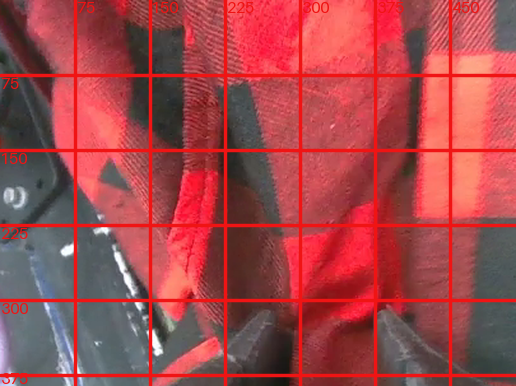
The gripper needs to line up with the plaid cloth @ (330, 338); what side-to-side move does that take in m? 0.002m right.
